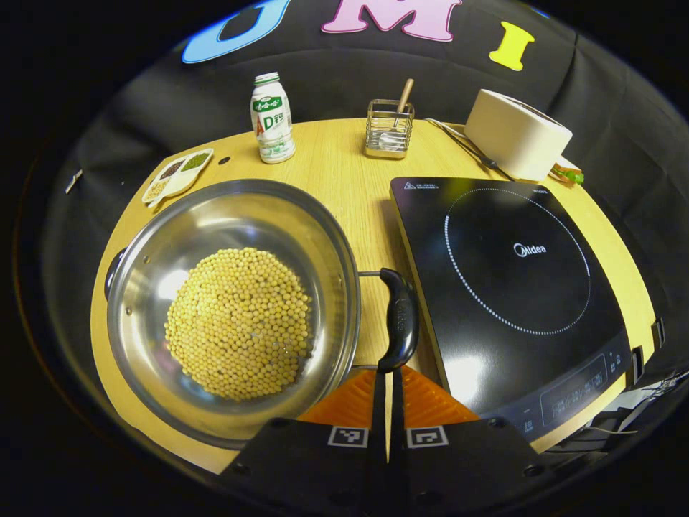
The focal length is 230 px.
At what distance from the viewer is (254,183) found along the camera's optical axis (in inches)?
9.16

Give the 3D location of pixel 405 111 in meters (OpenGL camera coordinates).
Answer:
(0.103, 0.335, -0.360)

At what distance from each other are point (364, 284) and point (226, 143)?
1.788 feet

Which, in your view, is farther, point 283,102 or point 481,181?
point 283,102

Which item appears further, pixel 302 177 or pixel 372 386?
pixel 302 177

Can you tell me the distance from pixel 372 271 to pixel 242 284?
139mm

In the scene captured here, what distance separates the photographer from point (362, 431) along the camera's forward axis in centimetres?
6.0

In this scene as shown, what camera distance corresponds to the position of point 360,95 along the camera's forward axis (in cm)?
49.9

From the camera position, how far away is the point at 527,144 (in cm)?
24.6

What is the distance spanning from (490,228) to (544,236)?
0.246ft

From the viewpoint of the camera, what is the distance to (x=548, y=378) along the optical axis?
0.108 m

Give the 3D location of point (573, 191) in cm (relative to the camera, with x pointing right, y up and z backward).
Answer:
(51.6, 18.9, -30.7)

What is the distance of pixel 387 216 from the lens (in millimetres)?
290

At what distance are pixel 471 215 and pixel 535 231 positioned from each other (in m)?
0.083

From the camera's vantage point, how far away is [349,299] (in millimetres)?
164

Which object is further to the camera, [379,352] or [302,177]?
[302,177]

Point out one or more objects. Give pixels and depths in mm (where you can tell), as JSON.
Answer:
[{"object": "wooden table", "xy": [338, 179], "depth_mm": 343}, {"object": "steel pot", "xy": [145, 301]}, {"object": "white toaster", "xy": [517, 134], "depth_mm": 252}, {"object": "stick", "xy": [405, 94], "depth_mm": 313}, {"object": "divided snack dish", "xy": [177, 171]}, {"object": "small bottle", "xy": [273, 118], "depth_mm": 297}]

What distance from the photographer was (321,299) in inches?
8.30
